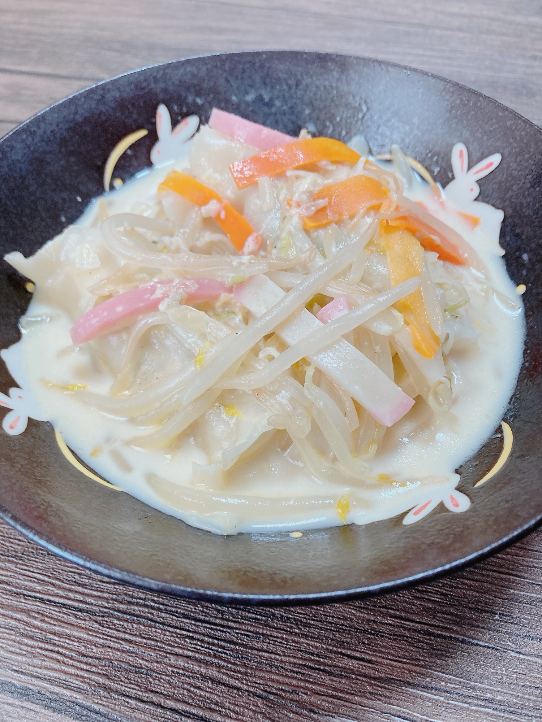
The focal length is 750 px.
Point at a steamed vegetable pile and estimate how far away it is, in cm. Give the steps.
Location: (266, 301)
Endpoints: (9, 258), (464, 305)
Size in the image = sqrt((464 - 9)^2 + (305 - 258)^2) = 457 px
Actual size ≈ 13.2 cm
Depth = focal length * actual size / size in the image = 750 * 13.2 / 457 = 21.7 cm
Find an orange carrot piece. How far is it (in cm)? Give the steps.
Location: (290, 159)
Endpoints: (231, 172), (349, 148)
Size in the image = sqrt((349 - 231)^2 + (172 - 148)^2) = 120 px
Actual size ≈ 3.9 cm
Depth = focal length * actual size / size in the image = 750 * 3.9 / 120 = 24.4 cm
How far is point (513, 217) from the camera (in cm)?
24.5
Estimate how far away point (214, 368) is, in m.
0.202
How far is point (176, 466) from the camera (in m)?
0.207
